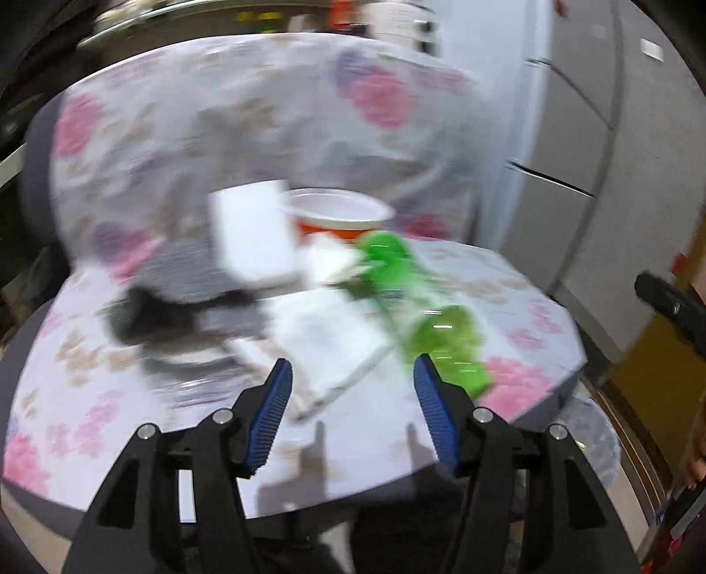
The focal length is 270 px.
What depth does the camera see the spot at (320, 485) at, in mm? 146 mm or so.
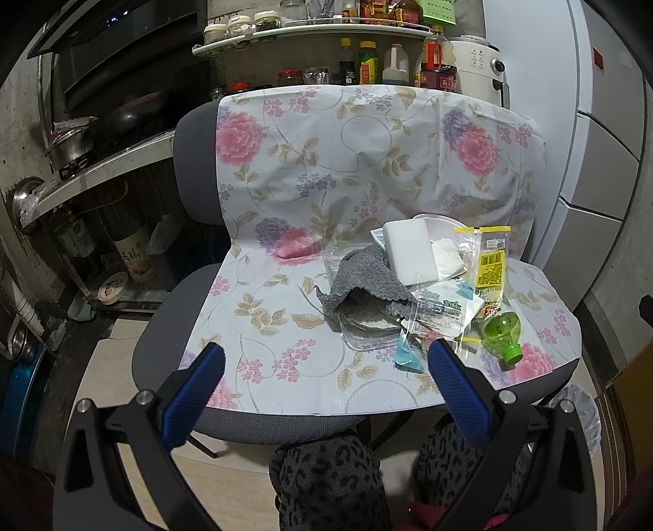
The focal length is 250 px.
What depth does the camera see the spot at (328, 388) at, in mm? 296 mm or so.
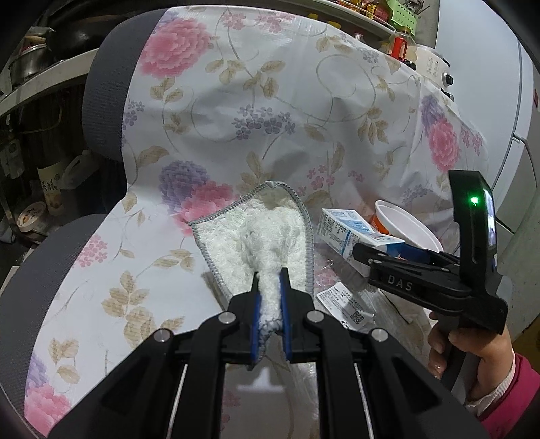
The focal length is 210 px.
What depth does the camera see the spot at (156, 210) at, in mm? 285 mm or so.
